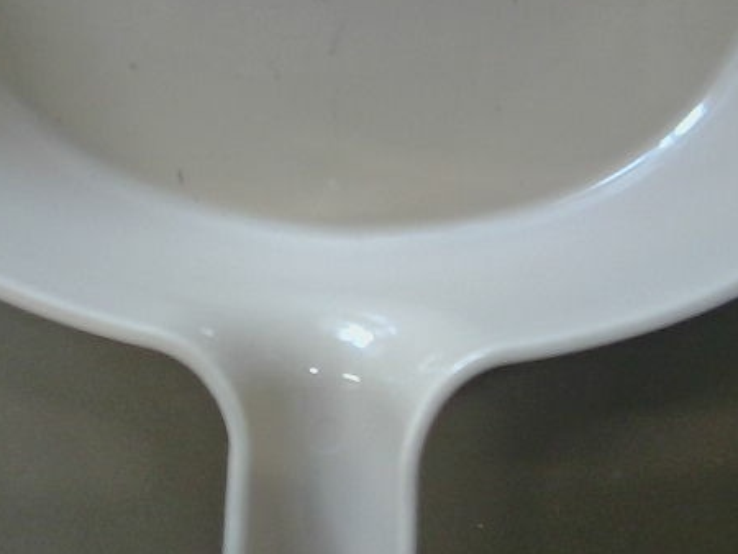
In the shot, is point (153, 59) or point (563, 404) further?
point (563, 404)

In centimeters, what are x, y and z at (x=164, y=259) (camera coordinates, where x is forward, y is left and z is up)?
(17.1, 4.6, 0.4)

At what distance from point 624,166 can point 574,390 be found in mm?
55

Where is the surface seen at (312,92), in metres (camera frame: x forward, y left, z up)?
(0.173, 0.013, 0.042)

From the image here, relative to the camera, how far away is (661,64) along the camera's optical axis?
0.582ft

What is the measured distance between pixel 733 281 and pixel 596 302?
0.032m

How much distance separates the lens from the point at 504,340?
0.581 ft

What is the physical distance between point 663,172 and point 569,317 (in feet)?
0.132

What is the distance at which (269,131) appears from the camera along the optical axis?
173mm

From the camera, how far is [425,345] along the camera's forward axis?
6.93 inches

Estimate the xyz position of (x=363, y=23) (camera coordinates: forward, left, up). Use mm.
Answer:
(171, 1, 57)

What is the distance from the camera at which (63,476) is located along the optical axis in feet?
0.604

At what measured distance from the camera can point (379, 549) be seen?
0.563 ft

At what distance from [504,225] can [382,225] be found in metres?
0.029

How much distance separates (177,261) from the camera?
0.561 ft

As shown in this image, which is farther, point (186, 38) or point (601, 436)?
point (601, 436)

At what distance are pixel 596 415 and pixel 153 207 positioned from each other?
0.384 feet

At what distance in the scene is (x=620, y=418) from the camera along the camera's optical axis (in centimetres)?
19.1

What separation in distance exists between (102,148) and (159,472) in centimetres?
7.9

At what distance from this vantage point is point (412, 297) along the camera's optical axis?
0.580 feet
